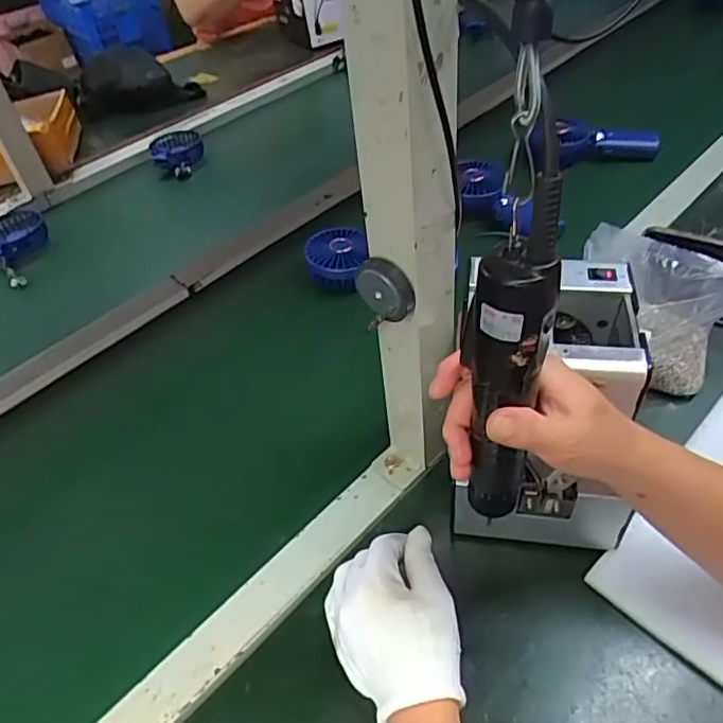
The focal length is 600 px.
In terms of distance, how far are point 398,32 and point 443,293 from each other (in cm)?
17.1

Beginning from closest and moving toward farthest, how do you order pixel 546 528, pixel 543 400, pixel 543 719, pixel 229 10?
pixel 543 400 < pixel 543 719 < pixel 546 528 < pixel 229 10

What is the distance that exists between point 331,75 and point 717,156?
28.56 inches

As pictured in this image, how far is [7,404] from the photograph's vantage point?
0.628 m

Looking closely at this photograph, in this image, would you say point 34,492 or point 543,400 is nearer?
point 543,400

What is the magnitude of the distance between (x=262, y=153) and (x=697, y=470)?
0.846 m

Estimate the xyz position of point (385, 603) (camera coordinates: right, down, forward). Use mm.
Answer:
(15, 154, 380)

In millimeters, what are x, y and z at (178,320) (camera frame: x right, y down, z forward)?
(-221, -49, 721)

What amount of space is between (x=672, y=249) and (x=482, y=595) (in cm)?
34.0

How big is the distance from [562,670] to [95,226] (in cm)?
82.5

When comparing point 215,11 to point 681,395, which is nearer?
point 681,395

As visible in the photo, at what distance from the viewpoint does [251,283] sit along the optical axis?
768 millimetres

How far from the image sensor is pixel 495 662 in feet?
1.367

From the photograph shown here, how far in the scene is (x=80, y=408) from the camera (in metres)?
0.631

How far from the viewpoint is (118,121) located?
115.3cm

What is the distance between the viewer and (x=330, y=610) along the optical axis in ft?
1.400

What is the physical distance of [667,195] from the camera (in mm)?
767

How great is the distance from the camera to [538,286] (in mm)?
271

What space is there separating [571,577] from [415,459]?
0.155 meters

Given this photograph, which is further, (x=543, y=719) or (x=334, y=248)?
(x=334, y=248)

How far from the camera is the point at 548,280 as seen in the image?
27.0 centimetres

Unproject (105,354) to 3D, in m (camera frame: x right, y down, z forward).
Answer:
(-0.293, -0.008, 0.685)

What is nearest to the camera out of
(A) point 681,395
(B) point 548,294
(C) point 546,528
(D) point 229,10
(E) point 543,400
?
(B) point 548,294
